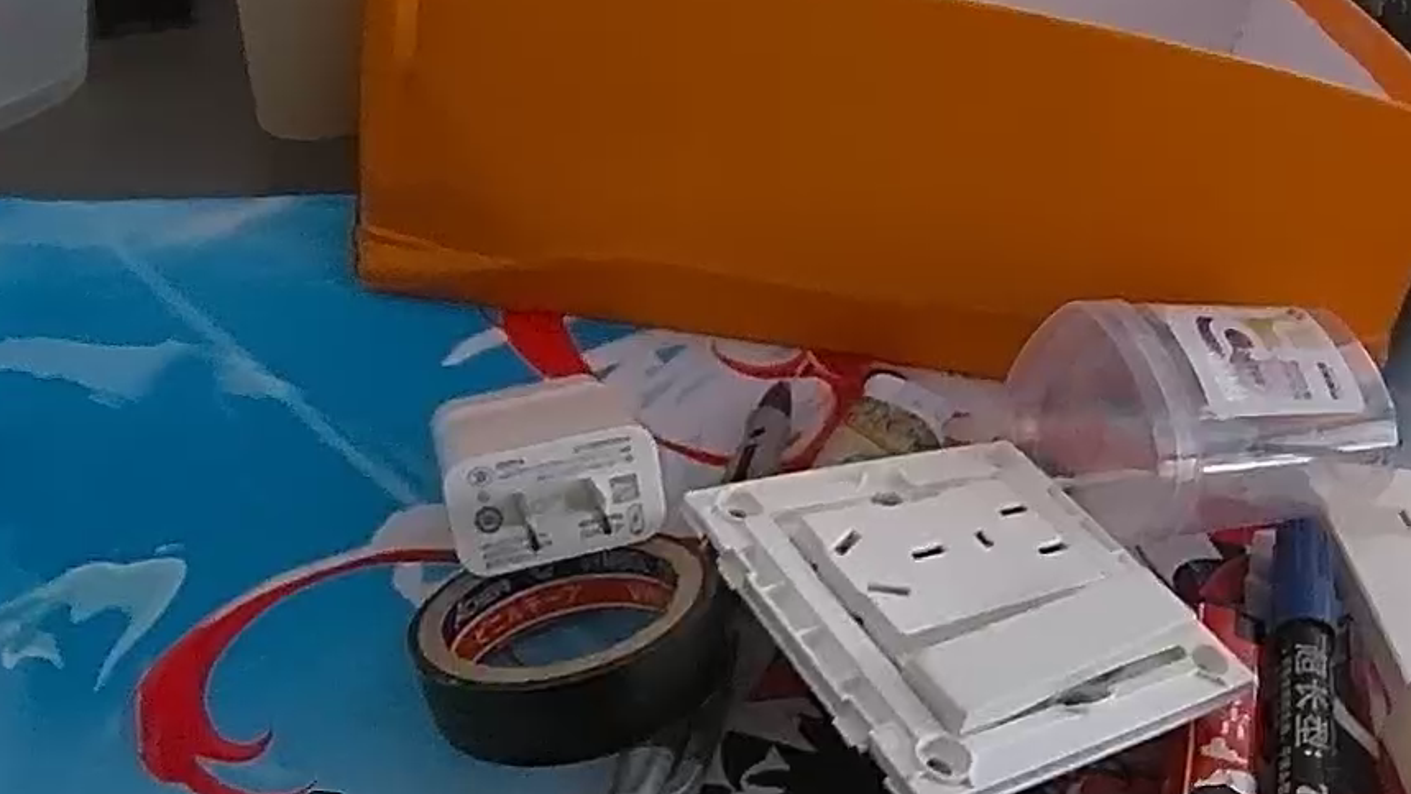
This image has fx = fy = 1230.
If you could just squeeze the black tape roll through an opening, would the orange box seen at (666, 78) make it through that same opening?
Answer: no
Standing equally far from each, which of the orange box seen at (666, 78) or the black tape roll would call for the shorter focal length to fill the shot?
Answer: the orange box
